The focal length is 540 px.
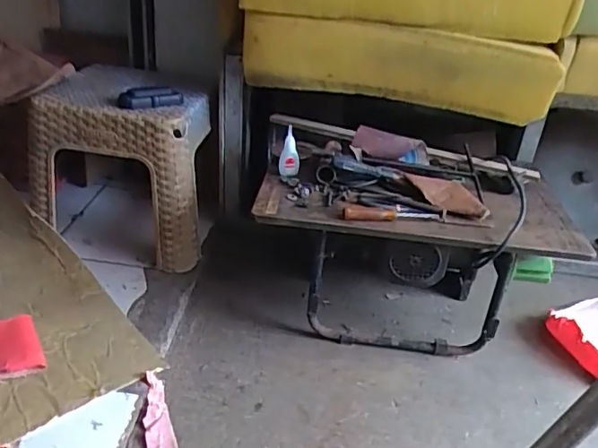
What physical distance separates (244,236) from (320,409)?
1.522 ft

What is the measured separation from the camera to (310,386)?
0.835 m

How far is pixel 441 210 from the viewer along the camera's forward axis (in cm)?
82.9

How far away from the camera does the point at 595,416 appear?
0.399 metres

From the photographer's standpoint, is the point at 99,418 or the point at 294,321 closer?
the point at 99,418

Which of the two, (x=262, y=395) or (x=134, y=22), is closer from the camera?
(x=262, y=395)

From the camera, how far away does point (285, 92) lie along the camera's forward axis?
3.177 ft

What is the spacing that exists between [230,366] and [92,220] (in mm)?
470

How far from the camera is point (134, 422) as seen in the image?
0.747m

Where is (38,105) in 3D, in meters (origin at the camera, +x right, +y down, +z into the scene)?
(-0.422, -0.192, 0.878)

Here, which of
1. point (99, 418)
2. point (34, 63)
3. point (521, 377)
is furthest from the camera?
point (34, 63)

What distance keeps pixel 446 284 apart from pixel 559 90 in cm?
41.7

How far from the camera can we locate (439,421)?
2.624 ft

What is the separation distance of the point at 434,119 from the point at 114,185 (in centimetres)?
71.2

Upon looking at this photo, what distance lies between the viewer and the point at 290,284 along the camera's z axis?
1052mm

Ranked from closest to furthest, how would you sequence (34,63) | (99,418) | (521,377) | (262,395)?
(99,418) → (262,395) → (521,377) → (34,63)

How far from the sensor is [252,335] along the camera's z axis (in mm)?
922

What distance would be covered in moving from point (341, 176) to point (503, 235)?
0.872ft

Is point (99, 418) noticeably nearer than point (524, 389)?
Yes

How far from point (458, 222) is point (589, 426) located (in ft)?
1.527

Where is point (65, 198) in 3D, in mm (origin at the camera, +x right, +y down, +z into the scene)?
(-493, -54, 1144)

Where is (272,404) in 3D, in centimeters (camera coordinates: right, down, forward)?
(-4.0, 26.7, 80.3)

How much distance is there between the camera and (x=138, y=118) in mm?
874
